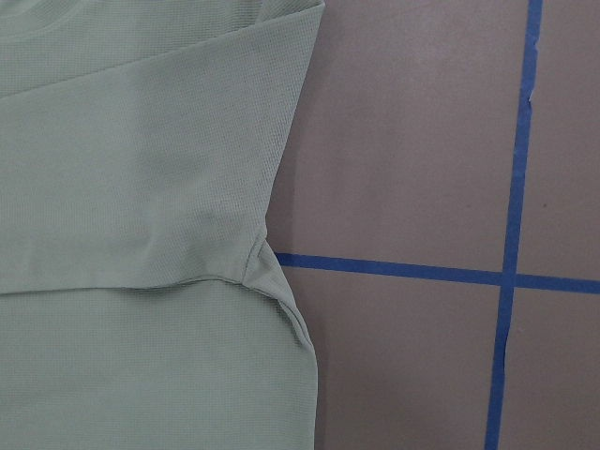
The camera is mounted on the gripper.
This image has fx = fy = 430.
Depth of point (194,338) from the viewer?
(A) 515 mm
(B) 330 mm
(B) 330 mm
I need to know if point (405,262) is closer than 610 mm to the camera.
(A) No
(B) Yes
(B) Yes
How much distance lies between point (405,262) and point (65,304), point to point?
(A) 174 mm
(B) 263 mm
(B) 263 mm
